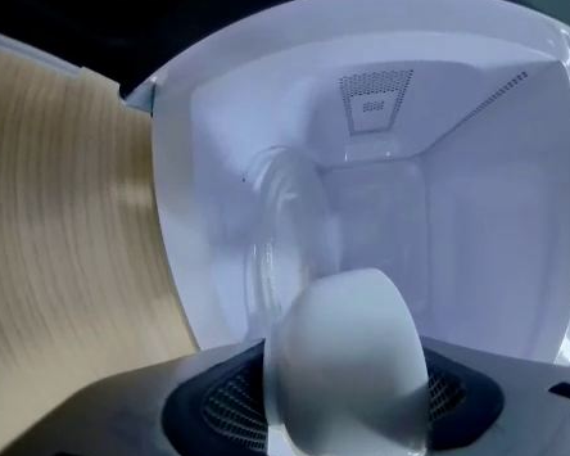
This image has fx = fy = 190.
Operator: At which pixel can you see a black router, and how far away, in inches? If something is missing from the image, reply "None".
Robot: None
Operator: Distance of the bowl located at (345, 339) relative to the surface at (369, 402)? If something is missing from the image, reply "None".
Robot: 1.1 inches
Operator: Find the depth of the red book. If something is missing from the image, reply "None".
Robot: None
